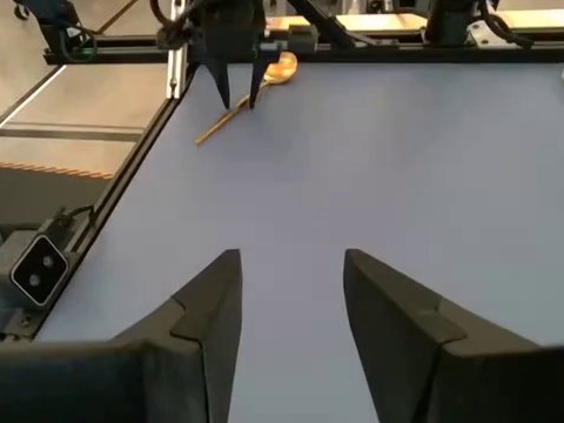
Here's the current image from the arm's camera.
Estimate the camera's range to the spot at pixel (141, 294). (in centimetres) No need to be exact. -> 30 centimetres
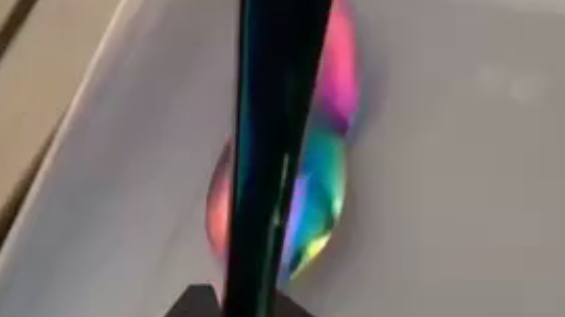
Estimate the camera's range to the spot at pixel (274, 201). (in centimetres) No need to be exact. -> 7 centimetres
